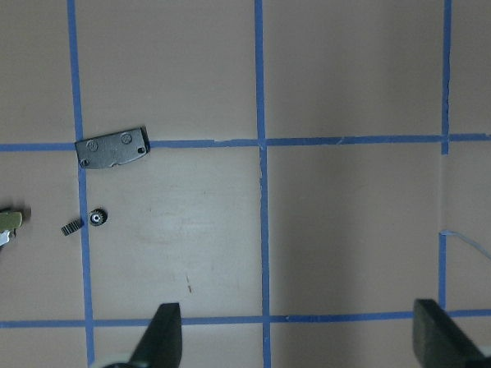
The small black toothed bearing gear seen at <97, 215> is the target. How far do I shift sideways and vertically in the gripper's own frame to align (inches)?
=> left by 9.2, then down by 1.5
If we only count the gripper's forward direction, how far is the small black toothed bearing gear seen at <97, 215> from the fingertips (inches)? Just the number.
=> 13.1
